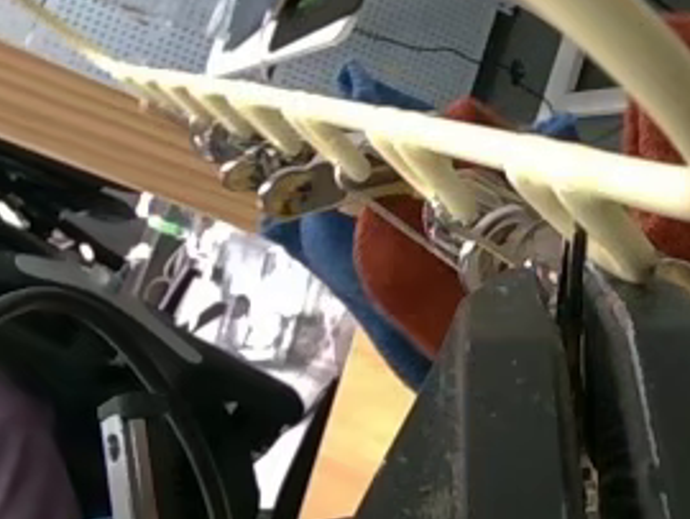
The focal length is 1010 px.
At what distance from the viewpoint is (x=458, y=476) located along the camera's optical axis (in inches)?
2.61

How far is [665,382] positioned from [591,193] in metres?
0.022

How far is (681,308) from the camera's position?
0.079 meters

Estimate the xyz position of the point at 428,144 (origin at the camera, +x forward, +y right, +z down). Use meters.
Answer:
(0.105, 0.009, -0.012)

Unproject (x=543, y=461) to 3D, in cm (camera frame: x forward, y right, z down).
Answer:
(6.6, 1.3, 1.3)

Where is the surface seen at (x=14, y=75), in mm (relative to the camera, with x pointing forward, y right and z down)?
(531, -169, -95)

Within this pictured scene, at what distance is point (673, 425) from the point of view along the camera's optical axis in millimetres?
67

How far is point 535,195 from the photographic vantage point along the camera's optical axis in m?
0.094

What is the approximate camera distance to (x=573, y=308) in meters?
0.089

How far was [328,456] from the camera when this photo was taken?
0.722m

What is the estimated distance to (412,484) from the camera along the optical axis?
0.228 feet

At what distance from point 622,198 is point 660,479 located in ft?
0.097

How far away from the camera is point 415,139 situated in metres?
0.107

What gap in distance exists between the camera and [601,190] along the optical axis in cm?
8.6
